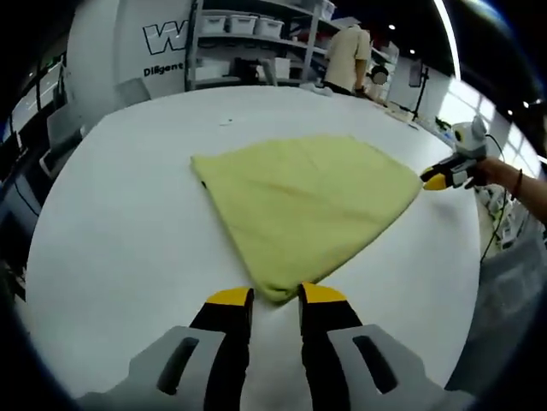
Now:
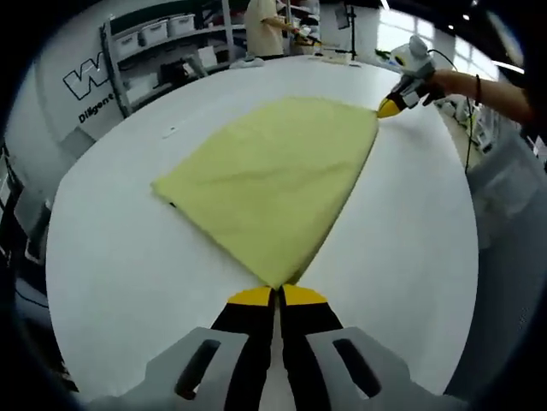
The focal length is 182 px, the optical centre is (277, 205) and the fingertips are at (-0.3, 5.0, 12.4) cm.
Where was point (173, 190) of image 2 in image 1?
[209, 172]
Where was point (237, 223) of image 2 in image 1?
[257, 227]
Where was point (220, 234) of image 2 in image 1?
[238, 231]
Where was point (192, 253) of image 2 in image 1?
[205, 237]
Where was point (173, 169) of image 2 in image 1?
[217, 155]
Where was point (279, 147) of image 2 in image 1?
[323, 178]
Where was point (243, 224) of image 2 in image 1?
[262, 231]
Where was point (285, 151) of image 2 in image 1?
[328, 184]
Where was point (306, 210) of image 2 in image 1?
[327, 242]
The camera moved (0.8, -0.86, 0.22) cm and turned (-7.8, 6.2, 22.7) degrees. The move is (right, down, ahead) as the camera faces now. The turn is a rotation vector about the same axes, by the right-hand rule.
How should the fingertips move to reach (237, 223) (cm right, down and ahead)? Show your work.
In image 1: (257, 227)
Lens distortion: small
Without the rotation = (257, 227) rotated by (7.8, -6.2, -22.7) degrees = (243, 213)
Disparity in y = 213 - 223 = -10 px
Pixels from centre = 213 - 205 = 8 px
Depth = (focal length × move down - pixels from centre × move ahead) / disparity = (182 × (-0.86) - 8 × 0.22) / (-10) = (-156.52 - 1.76) / (-10) = -158.28 / (-10) = 15.8 cm
Right of the camera = (x - centre x) × depth / focal length = (237 - 277) × 15.8 / 182 = -3.5 cm
Down from the camera = (y - centre y) × depth / focal length = (223 - 205) × 15.8 / 182 = 1.6 cm
Offset = (right, down, depth) - fingertips = (-3.5, 1.6, 15.8) - (-0.3, 5.0, 12.4) = (-3.2, -3.4, 3.4) cm
Between the fingers? no
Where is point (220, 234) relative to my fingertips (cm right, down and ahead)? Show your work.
In image 1: (238, 231)
Lens distortion: small
Without the rotation = (238, 231) rotated by (7.8, -6.2, -22.7) degrees = (227, 224)
Disparity in y = 224 - 234 = -10 px
Pixels from centre = 224 - 205 = 19 px
Depth = (focal length × move down - pixels from centre × move ahead) / disparity = (182 × (-0.86) - 19 × 0.22) / (-10) = (-156.52 - 4.18) / (-10) = -160.7 / (-10) = 16.1 cm
Right of the camera ≈ -5.3 cm
Down from the camera ≈ 2.6 cm
Offset = (right, down, depth) - fingertips = (-5.3, 2.6, 16.1) - (-0.3, 5.0, 12.4) = (-5.0, -2.4, 3.7) cm
Between the fingers? no
